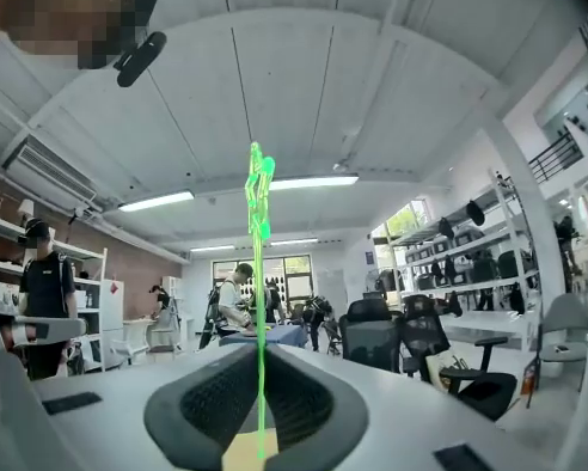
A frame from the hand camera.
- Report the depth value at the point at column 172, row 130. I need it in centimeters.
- 159.2 cm.
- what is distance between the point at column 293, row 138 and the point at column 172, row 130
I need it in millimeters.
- 1377 mm.
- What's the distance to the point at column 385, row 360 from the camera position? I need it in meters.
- 1.134 m.
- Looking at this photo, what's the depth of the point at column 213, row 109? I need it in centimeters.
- 151.3 cm.
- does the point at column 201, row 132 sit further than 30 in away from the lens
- Yes.
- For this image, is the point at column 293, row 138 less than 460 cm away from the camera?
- Yes.
